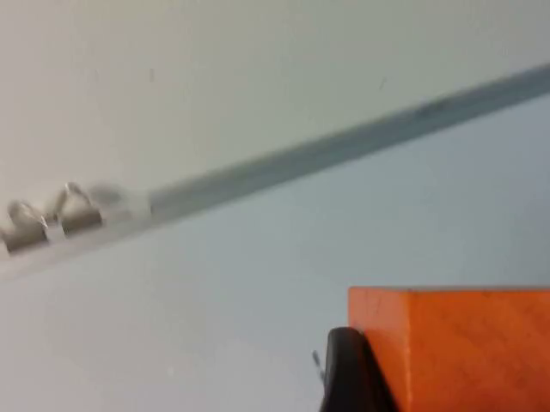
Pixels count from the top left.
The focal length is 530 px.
measured depth of the point at [249, 156] ... 12 in
viewer distance to the point at [479, 130] ... 13 in
line length the point at [249, 156] to the point at [8, 259] ... 5 in
the point at [8, 259] or the point at [501, 344] nearer camera ... The point at [501, 344]
the point at [371, 224] distance from viewpoint ... 12 in
real distance the point at [501, 344] to the point at [119, 259] ... 9 in
range the point at [479, 130] to the point at [106, 133] ... 9 in
the point at [106, 133] depth (from camera) ... 12 in
